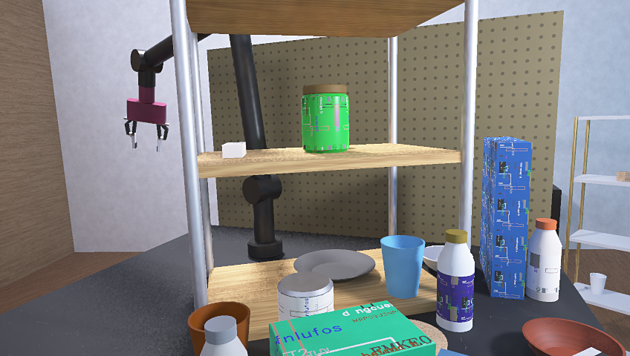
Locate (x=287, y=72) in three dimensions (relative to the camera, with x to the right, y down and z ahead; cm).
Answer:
(-8.0, -30.5, 109.4)

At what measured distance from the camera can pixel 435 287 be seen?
660mm

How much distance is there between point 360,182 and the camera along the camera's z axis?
1.067 m

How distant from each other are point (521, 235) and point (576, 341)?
17.3 centimetres

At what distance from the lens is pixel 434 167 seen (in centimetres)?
99.2

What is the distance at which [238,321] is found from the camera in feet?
1.565

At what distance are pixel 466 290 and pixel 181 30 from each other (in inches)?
20.22

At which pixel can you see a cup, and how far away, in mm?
[403, 264], 606 mm

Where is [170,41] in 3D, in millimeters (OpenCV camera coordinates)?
(-374, -354, 982)

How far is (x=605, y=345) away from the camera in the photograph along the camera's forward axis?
47.3 centimetres

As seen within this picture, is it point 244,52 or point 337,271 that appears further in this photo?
point 244,52

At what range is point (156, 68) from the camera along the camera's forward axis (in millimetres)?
1105

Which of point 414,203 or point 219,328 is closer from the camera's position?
point 219,328

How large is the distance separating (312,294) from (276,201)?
761 millimetres

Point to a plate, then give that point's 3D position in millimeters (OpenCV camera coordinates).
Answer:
(336, 264), at (43, 175, 768)

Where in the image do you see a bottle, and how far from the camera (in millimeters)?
(455, 283), 540 millimeters

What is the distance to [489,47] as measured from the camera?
0.906 metres

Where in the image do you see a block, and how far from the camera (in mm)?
[234,150], 597 mm

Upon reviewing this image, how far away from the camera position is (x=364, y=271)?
0.710 meters

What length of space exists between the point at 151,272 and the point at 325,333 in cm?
65.9

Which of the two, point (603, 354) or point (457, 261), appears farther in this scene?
point (457, 261)
